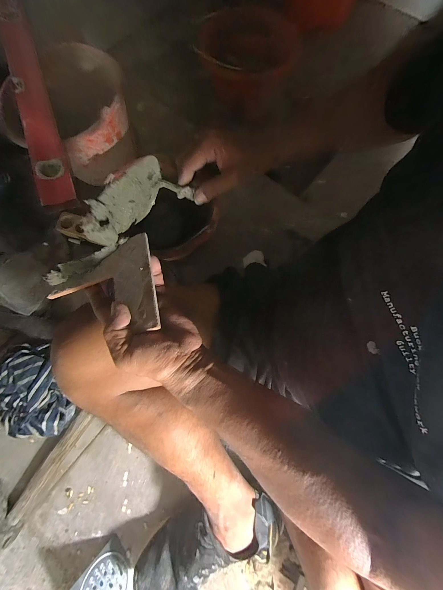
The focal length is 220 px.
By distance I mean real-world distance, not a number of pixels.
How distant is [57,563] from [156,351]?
60.8 cm

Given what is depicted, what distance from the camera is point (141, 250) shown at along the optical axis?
0.285m

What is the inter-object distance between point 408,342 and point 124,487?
2.014ft

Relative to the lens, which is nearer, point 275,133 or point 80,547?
point 80,547

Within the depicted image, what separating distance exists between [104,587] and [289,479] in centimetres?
53.0

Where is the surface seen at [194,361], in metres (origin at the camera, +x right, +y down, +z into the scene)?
(-0.032, 0.075, 0.267)

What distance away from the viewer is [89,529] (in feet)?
1.650

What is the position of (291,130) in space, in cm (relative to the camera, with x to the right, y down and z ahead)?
(23.3, -56.4, 72.2)

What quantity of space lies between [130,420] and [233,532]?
0.918ft

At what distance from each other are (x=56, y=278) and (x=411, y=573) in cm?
43.2

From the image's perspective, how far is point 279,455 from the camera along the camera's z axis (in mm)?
233

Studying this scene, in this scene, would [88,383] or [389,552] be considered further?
[88,383]

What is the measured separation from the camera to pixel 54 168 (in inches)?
14.92

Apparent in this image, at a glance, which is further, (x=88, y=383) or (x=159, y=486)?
(x=159, y=486)

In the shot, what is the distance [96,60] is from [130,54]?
546 mm

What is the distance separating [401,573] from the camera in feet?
0.626

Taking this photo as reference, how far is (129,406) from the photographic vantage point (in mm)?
327

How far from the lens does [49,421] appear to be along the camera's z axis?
480 mm

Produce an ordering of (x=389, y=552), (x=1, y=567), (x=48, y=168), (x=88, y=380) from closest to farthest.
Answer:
(x=389, y=552) < (x=88, y=380) < (x=48, y=168) < (x=1, y=567)

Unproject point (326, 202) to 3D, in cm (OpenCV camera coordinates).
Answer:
(30.0, -27.2, 63.5)

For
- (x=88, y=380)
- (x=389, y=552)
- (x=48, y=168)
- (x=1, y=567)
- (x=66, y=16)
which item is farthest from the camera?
(x=66, y=16)

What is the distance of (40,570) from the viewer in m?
0.490

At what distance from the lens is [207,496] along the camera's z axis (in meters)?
0.402
